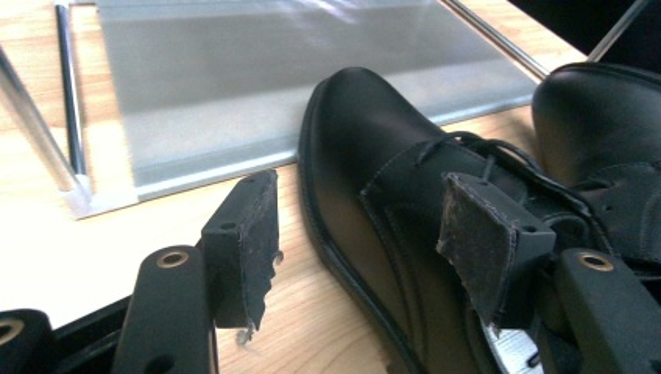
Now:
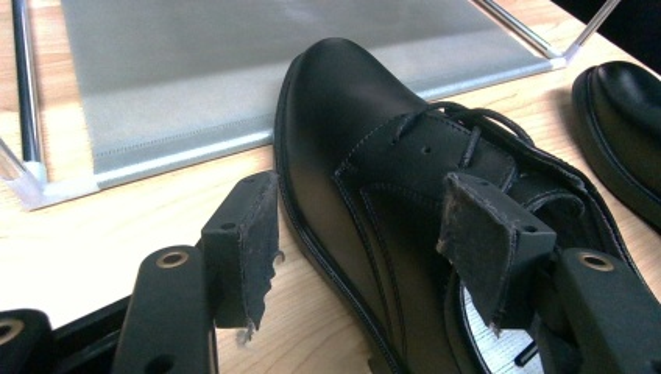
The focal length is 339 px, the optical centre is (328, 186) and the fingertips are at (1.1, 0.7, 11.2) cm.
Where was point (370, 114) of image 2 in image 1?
[392, 140]
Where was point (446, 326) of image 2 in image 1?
[467, 331]
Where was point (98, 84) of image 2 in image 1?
[136, 104]
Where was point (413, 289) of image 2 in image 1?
[434, 298]
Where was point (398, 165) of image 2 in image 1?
[420, 187]
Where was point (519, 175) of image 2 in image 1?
[530, 198]
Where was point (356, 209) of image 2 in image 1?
[381, 227]
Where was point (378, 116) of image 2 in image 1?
[399, 142]
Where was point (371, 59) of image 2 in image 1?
[390, 88]
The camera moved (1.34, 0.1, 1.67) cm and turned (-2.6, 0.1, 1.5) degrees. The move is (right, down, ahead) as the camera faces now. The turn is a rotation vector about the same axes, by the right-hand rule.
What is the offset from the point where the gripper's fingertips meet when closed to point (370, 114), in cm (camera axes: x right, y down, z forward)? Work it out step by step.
Same point in image 1: (392, 140)
Lens distortion: small
Corrected for the turn = (392, 140) rotated by (2.6, -0.1, -1.5) degrees = (390, 123)
Parallax in x = 390 − 370 = 20 px
Pixels from centre = 390 − 328 = 62 px
Depth = (focal length × move right − pixels from centre × move ahead) ÷ parallax = (339 × 1.34 − 62 × 1.67) ÷ 20 = (454.26 − 103.54) ÷ 20 = 350.72 ÷ 20 = 17.5 cm
Right of the camera = (x − centre x) × depth ÷ focal length = (370 − 328) × 17.5 ÷ 339 = 2.2 cm
Down from the camera = (y − centre y) × depth ÷ focal length = (114 − 186) × 17.5 ÷ 339 = -3.7 cm
From the fingertips = (right, down, depth) − fingertips = (2.2, -3.7, 17.5) − (1.1, 0.7, 11.2) = (1.1, -4.4, 6.3) cm
Between the fingers? no
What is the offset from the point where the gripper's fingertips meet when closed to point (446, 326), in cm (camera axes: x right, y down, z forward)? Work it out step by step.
Same point in image 1: (467, 331)
Lens distortion: small
Corrected for the turn = (467, 331) rotated by (2.6, -0.1, -1.5) degrees = (467, 309)
Parallax in x = 467 − 446 = 21 px
Pixels from centre = 467 − 328 = 139 px
Depth = (focal length × move right − pixels from centre × move ahead) ÷ parallax = (339 × 1.34 − 139 × 1.67) ÷ 21 = (454.26 − 232.13) ÷ 21 = 222.13 ÷ 21 = 10.6 cm
Right of the camera = (x − centre x) × depth ÷ focal length = (446 − 328) × 10.6 ÷ 339 = 3.7 cm
Down from the camera = (y − centre y) × depth ÷ focal length = (326 − 186) × 10.6 ÷ 339 = 4.4 cm
From the fingertips = (right, down, depth) − fingertips = (3.7, 4.4, 10.6) − (1.1, 0.7, 11.2) = (2.6, 3.7, -0.6) cm
Between the fingers? no
